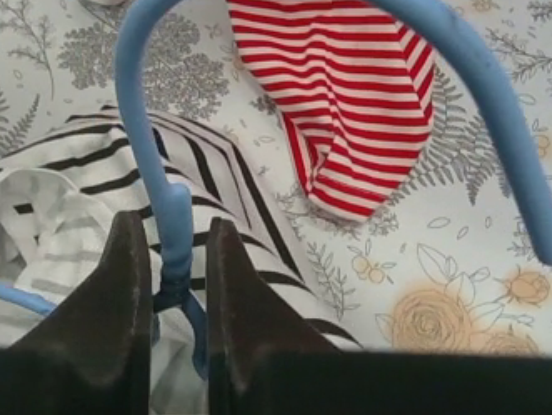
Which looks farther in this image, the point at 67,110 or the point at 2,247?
the point at 67,110

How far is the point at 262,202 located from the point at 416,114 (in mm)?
99

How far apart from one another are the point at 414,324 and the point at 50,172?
20.7 cm

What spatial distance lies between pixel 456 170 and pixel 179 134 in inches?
6.32

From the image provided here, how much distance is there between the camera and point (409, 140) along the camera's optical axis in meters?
0.38

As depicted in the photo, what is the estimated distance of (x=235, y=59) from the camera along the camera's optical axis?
0.41 metres

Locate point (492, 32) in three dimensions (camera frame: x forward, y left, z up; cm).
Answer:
(41.1, -13.2, 10.8)

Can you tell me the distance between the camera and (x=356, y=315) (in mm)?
371

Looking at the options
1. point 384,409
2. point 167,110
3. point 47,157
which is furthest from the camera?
point 167,110

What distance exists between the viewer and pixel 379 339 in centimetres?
36.8

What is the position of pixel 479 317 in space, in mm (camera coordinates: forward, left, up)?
(368, -106, -57)

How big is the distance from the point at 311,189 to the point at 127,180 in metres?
0.11

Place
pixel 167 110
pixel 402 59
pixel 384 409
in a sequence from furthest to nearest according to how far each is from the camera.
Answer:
1. pixel 167 110
2. pixel 402 59
3. pixel 384 409

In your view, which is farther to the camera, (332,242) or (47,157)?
(332,242)

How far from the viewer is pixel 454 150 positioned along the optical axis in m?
0.39

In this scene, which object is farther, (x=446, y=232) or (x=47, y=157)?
(x=446, y=232)

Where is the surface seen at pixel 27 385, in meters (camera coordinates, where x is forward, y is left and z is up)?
(0.034, 0.013, -0.009)

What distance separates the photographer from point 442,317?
0.37 metres

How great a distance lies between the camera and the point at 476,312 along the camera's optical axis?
36.9 centimetres

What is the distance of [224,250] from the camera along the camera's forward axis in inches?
4.67

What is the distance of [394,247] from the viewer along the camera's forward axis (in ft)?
1.25

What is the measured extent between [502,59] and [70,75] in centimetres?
27.1

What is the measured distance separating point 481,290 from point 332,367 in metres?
0.35
